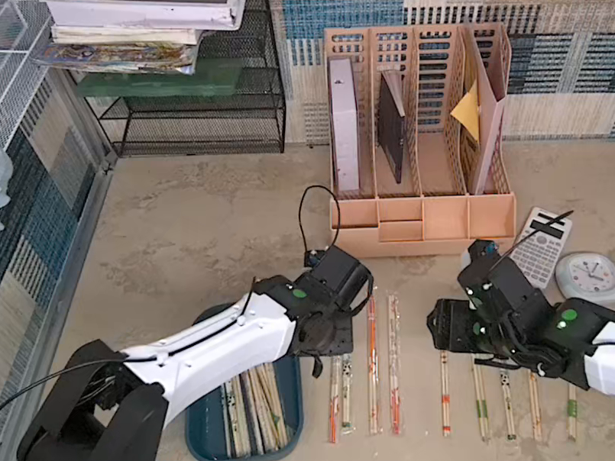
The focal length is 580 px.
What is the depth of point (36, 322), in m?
1.022
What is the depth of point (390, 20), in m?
1.055
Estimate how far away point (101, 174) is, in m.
1.267
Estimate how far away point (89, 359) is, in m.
0.468
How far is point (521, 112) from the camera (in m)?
1.224
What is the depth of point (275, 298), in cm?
62.7
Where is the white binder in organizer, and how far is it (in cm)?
(342, 91), 103.9 cm
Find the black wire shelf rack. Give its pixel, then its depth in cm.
(253, 121), 122.2 cm
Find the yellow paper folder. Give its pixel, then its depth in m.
(465, 111), 0.915 m
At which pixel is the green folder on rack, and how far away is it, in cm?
(212, 78), 103.6 cm
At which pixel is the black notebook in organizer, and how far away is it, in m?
(390, 95), 1.070 m
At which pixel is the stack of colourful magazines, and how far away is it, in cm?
(82, 49), 84.0 cm
